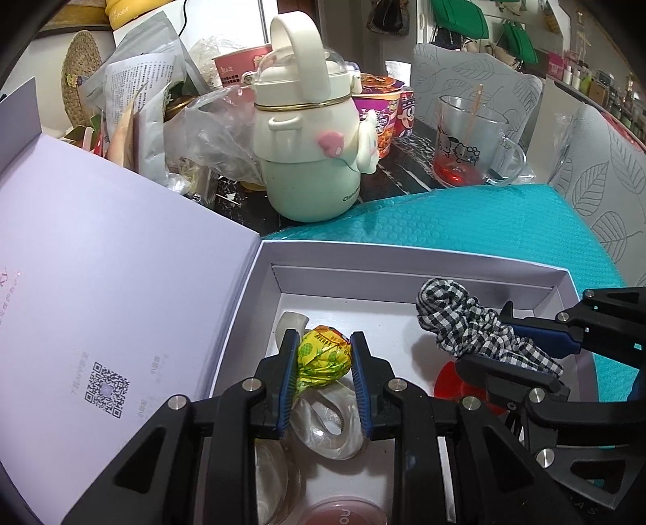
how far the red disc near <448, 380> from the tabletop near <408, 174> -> 25.9 cm
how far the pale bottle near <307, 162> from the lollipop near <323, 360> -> 14.4 cm
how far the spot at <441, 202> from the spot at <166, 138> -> 26.4 cm
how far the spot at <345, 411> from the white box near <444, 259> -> 9.9 cm
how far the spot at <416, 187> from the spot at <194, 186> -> 24.4 cm
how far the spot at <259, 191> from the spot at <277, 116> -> 14.2 cm
